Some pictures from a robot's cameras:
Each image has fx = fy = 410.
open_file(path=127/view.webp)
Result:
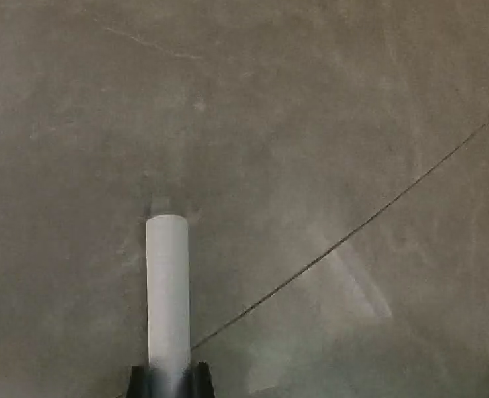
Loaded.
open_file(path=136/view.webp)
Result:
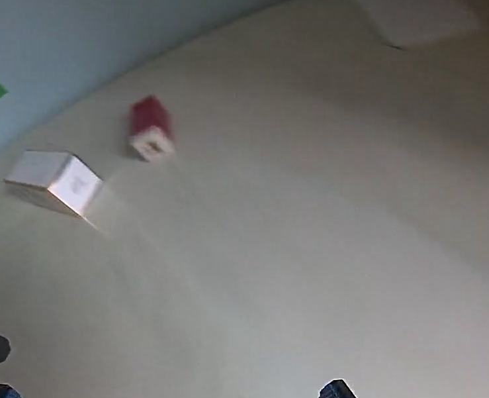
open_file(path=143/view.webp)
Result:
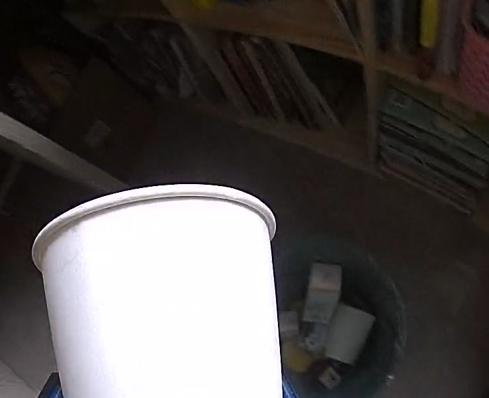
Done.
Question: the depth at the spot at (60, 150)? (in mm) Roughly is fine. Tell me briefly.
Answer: I'd say 571 millimetres.

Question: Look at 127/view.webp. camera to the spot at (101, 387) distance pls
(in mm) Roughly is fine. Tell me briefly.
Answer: The camera is 101 millimetres from the spot at (101, 387).

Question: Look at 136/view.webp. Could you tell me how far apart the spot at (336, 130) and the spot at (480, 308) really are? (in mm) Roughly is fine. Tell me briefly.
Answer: That's roughly 176 millimetres.

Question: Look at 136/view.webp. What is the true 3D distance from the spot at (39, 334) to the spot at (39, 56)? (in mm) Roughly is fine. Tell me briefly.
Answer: The distance is about 389 millimetres.

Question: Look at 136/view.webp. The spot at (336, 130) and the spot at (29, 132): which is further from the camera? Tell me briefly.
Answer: The spot at (29, 132) is the farther one.

